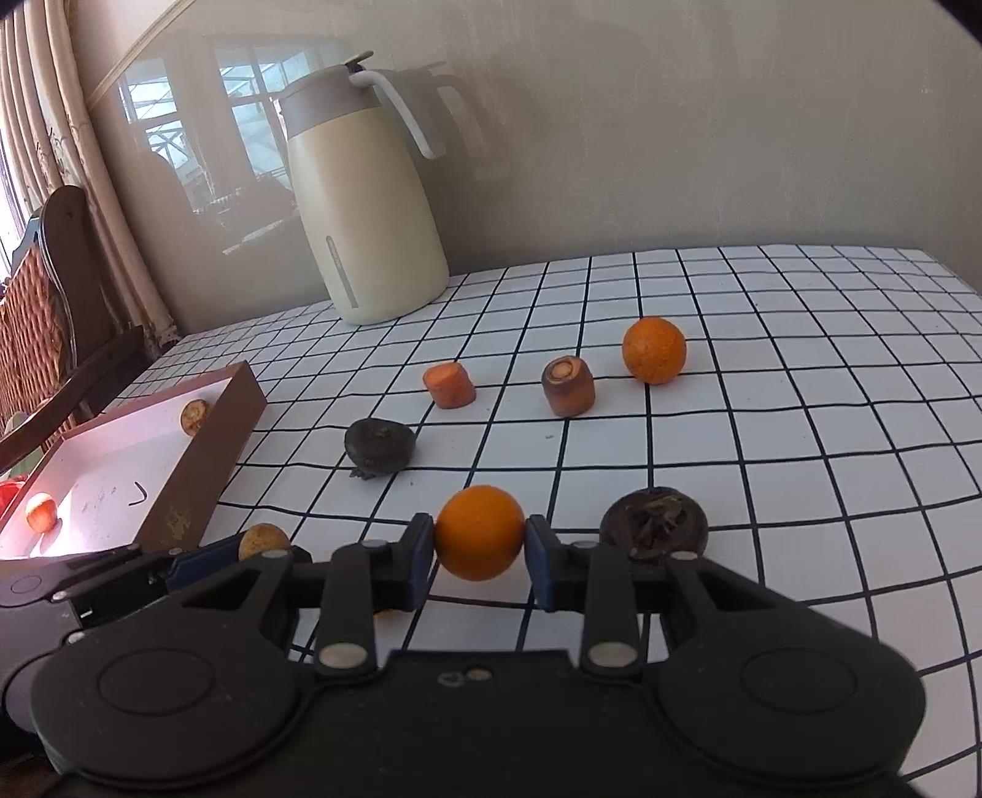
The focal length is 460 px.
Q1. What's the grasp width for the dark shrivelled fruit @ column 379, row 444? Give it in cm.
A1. 4.1 centimeters or so.

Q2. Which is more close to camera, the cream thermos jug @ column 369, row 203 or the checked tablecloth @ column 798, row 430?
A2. The checked tablecloth sits closer.

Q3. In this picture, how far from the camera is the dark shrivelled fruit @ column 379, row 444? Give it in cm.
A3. It's about 25.2 centimeters away.

